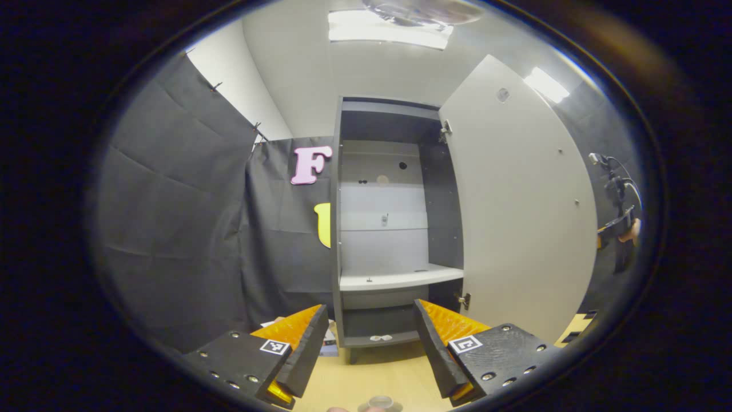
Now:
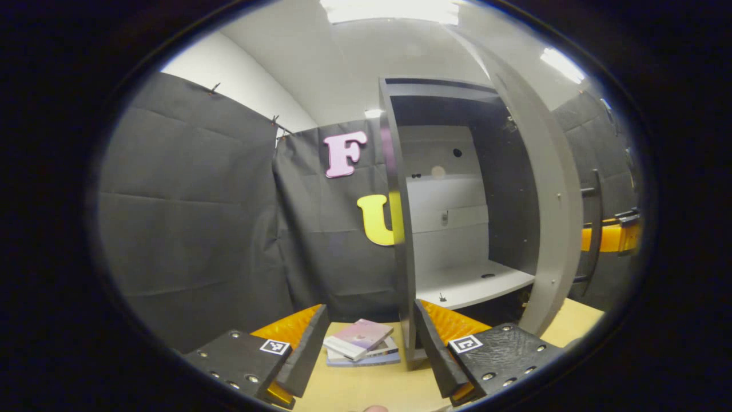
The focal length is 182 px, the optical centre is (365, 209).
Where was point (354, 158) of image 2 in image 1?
[318, 169]
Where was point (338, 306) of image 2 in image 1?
[286, 302]
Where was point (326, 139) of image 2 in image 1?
[296, 150]
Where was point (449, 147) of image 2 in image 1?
[396, 160]
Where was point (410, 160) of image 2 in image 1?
[358, 168]
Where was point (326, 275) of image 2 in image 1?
[277, 271]
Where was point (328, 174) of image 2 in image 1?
[293, 181]
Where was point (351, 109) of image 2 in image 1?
[326, 126]
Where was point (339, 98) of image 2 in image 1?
[320, 115]
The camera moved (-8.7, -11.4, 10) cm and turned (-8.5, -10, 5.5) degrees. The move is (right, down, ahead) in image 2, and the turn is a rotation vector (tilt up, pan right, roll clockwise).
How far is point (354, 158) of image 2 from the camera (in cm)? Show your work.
In image 1: (318, 169)
Lens distortion: too large to triangulate
Estimated depth ≈ 109.8 cm
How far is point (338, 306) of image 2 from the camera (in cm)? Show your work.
In image 1: (286, 302)
Lens distortion: too large to triangulate
Estimated depth ≈ 91.1 cm
